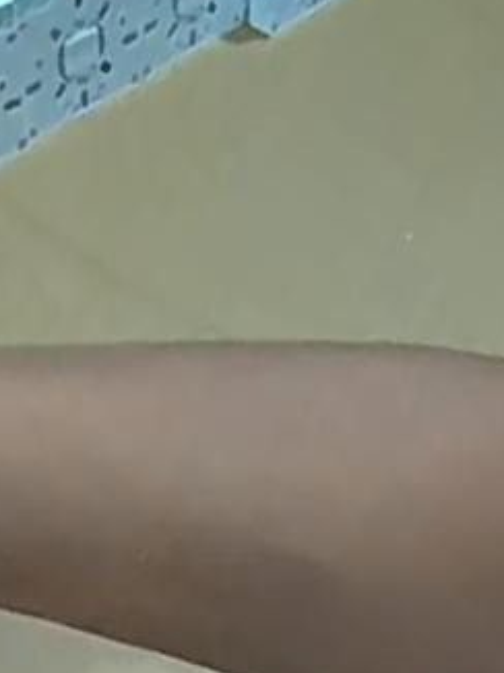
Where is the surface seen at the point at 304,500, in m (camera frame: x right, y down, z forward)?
(0.010, 0.031, 0.221)

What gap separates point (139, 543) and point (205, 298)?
1.285ft

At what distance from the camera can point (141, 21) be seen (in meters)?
0.690

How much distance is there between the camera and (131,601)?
23.0 cm

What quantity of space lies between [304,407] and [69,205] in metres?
0.413

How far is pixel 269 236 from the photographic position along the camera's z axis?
62.9 cm

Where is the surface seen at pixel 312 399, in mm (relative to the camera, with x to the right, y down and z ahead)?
(12, 12, 229)

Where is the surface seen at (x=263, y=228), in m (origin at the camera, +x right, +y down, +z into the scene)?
(0.006, -0.055, 0.628)

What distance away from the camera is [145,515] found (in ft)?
0.725

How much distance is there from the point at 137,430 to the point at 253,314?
388mm

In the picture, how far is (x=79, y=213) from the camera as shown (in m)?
0.618

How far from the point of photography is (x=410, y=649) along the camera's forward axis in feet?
0.775

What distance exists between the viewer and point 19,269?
2.000 ft

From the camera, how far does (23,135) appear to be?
65.7 centimetres

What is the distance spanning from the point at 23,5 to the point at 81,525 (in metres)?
0.449

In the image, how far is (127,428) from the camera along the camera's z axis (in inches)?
8.73

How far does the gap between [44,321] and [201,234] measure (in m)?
0.092
